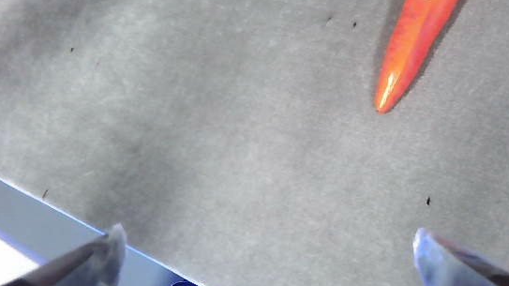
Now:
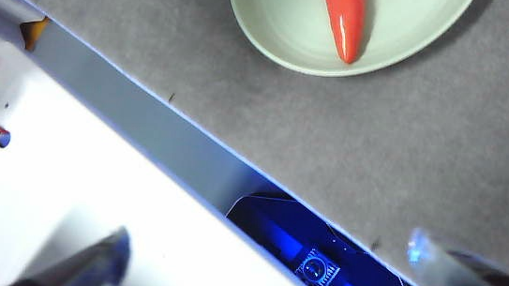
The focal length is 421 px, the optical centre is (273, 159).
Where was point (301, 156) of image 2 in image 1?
[164, 226]
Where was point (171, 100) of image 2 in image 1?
[44, 197]
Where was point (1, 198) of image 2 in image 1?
out of view
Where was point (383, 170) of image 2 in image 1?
[234, 225]
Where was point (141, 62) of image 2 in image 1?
[15, 166]
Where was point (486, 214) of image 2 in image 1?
[318, 246]
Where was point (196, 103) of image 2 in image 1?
[68, 195]
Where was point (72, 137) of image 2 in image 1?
out of view
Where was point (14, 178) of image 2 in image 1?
out of view
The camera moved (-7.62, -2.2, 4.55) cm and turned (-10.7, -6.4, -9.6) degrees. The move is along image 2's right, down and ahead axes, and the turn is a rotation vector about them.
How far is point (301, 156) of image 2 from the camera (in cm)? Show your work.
Match in image 1: (164, 226)
Lens distortion: small
Without the rotation = (164, 226) rotated by (10.7, 6.4, 9.6) degrees = (211, 132)
Disparity in x = 211 - 301 = -90 px
Pixels from centre = 211 - 273 = -62 px
Depth = (focal length × move right - pixels from centre × move ahead) / disparity = (421 × (-7.62) - (-62) × 4.55) / (-90) = (-3208.02 - (-282.1)) / (-90) = -2925.92 / (-90) = 32.5 cm
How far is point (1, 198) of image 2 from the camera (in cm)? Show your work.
Match in image 1: out of view, so can't triangulate
Depth ≈ 43.7 cm
